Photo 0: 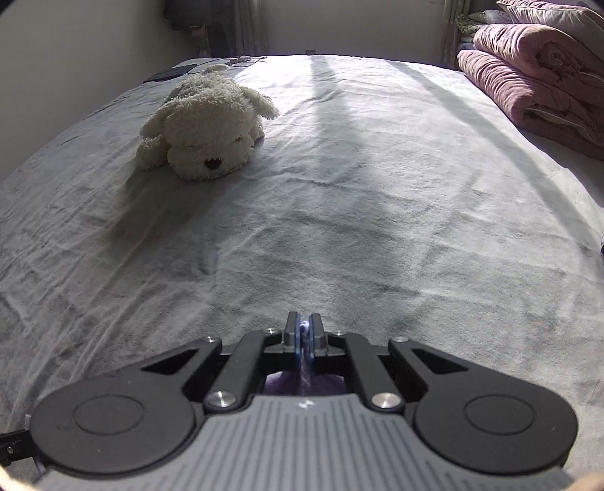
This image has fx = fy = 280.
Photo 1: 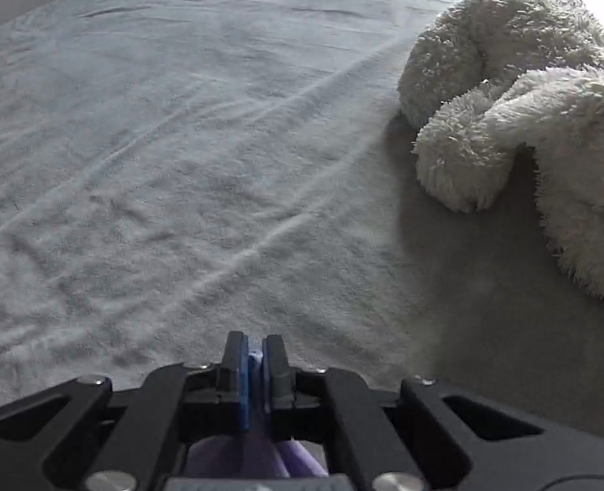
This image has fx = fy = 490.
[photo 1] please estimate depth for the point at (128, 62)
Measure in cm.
The estimated depth of the point at (128, 62) from the camera is 49.9 cm.

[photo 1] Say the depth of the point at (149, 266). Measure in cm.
The distance between the camera and the point at (149, 266) comes out to 27.3 cm.

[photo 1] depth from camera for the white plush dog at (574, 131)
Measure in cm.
The white plush dog at (574, 131) has a depth from the camera of 20.8 cm.

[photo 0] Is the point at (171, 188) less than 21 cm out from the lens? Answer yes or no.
No

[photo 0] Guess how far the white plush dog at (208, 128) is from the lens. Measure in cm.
The distance from the camera to the white plush dog at (208, 128) is 30.2 cm.

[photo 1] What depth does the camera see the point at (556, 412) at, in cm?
The point at (556, 412) sits 19.5 cm from the camera.

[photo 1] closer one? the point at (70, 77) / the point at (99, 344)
Of the point at (70, 77) and the point at (99, 344), the lower depth value goes to the point at (99, 344).

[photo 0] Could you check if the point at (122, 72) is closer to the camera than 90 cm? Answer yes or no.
No

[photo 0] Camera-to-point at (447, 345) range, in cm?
The distance between the camera and the point at (447, 345) comes out to 18.0 cm.

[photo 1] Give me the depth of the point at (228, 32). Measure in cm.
The point at (228, 32) appears at a camera distance of 53.9 cm.

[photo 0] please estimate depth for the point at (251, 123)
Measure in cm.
The camera is separated from the point at (251, 123) by 33.5 cm.

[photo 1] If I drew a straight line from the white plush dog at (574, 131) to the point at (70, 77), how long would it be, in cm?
The 3D distance between the white plush dog at (574, 131) and the point at (70, 77) comes to 50.1 cm.

